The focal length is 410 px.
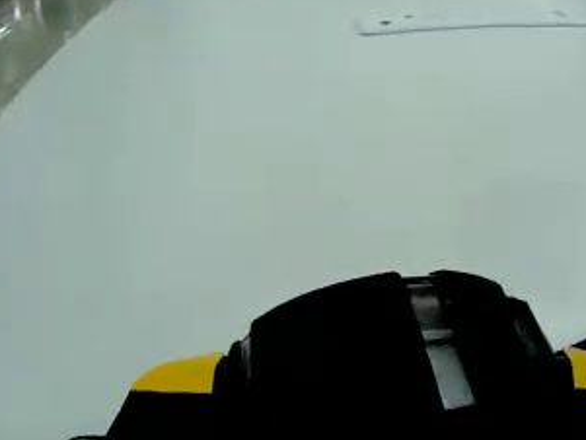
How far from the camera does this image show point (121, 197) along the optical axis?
10.12 inches

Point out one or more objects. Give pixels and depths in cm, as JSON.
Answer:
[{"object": "black tape measure case", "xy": [388, 402], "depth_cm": 7.2}]

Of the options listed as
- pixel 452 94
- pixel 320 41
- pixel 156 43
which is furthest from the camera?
pixel 156 43

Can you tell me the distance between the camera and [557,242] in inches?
6.86

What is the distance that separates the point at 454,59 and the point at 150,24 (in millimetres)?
441

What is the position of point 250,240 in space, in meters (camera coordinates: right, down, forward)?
(-0.022, 0.011, 0.214)

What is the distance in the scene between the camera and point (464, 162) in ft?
0.75

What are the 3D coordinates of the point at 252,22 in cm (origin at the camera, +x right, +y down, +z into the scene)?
(-6.0, -23.4, 46.1)

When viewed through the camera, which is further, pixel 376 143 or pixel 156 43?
pixel 156 43

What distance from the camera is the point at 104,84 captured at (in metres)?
0.40

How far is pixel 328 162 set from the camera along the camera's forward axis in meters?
0.25

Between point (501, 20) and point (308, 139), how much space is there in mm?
308

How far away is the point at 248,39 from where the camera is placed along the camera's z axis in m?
0.42

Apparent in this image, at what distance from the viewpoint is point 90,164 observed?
0.29 m

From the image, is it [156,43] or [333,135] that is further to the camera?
[156,43]

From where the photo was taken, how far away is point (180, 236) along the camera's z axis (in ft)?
0.73

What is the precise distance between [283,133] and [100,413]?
8.08 inches

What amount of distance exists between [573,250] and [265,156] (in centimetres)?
18.9
